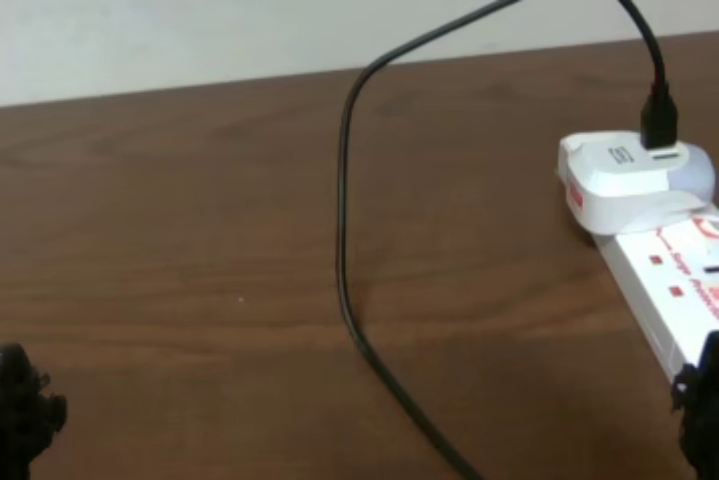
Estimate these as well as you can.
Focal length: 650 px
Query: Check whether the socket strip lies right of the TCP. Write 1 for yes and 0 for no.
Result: 1
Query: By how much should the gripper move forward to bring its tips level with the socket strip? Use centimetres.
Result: 17.6
